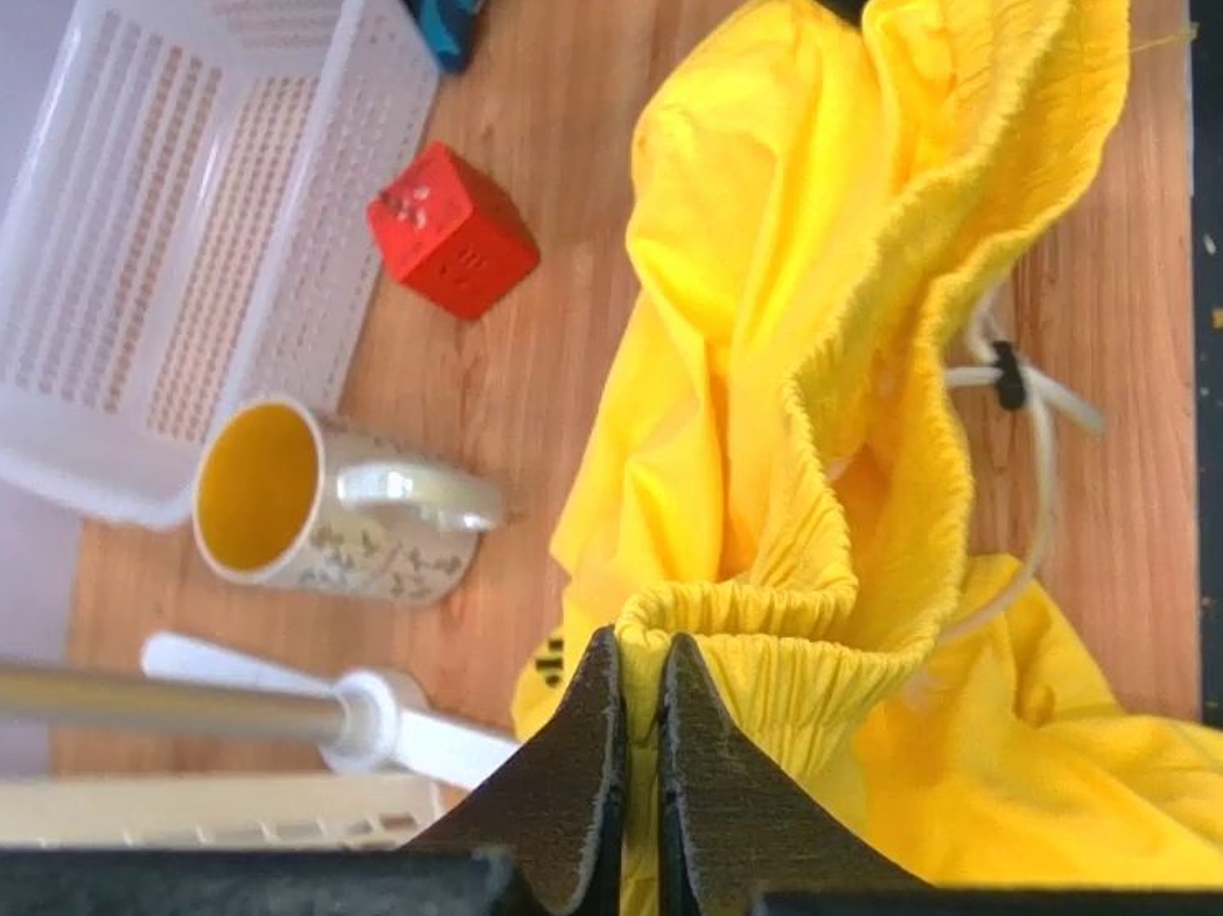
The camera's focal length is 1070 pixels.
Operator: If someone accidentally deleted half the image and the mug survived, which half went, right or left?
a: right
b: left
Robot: a
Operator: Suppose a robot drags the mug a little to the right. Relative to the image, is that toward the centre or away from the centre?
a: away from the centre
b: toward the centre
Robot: b
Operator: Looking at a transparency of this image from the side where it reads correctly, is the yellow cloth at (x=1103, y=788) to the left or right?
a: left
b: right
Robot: b
